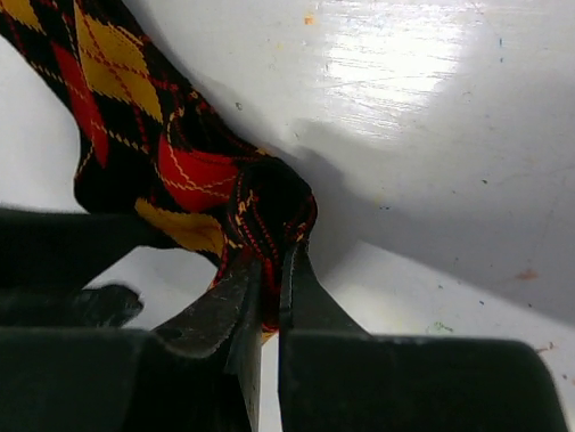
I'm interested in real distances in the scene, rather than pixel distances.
pixel column 229, row 149 to pixel column 440, row 70 straight line: 78 millimetres
nearest to cam (pixel column 440, row 70|pixel column 229, row 149): Pixel column 440, row 70
camera range to pixel column 433, row 90: 111 millimetres
camera range to pixel column 549, row 265: 118 millimetres
pixel column 383, row 3 camera depth: 106 millimetres
